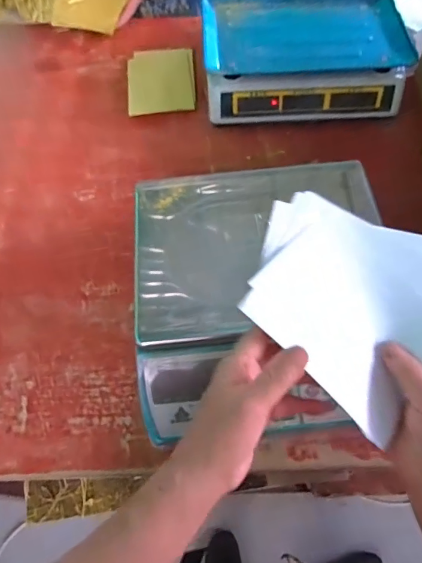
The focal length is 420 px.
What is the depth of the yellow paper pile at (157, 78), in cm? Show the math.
Endpoints: (127, 82), (195, 82)
Real size ≈ 12.7 cm
Size in pixels = 195 - 127 = 68 px
Depth = focal length · real size / size in pixels = 420 · 12.7 / 68 = 78.4 cm
